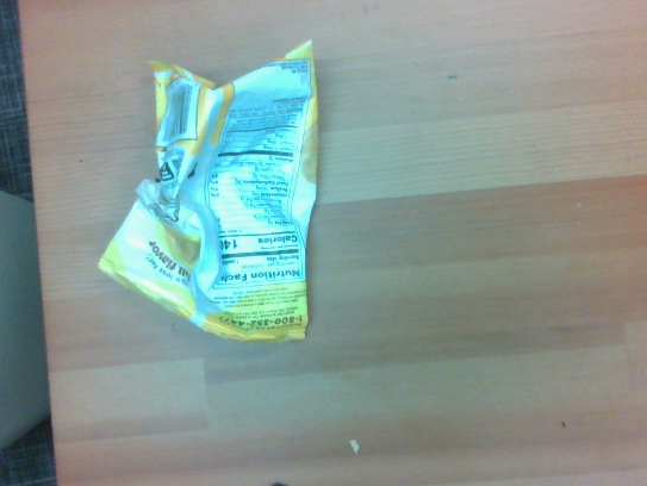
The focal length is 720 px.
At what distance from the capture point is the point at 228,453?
42.3cm

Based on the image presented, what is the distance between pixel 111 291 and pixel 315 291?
0.120 m

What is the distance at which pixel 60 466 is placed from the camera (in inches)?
16.80

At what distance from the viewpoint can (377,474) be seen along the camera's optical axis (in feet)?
1.381

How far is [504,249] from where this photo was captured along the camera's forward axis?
1.387 ft

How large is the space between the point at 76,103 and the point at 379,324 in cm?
22.0

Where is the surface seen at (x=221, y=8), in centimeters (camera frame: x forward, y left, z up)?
(42.5, 6.0, 13.7)

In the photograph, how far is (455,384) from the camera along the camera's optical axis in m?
0.421

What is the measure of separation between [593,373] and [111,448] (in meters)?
0.283

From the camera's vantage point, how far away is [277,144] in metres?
0.399

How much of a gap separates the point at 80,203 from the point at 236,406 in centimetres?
15.1

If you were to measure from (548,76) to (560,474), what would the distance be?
0.231m

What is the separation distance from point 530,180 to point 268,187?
153 millimetres

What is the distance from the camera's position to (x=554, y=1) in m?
0.425

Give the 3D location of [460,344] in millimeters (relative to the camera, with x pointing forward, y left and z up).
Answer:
(422, -80, -59)

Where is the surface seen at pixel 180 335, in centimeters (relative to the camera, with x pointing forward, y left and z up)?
(42.5, 8.4, -5.4)

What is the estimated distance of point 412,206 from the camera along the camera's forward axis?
0.424m

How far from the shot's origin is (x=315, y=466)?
42.2 centimetres
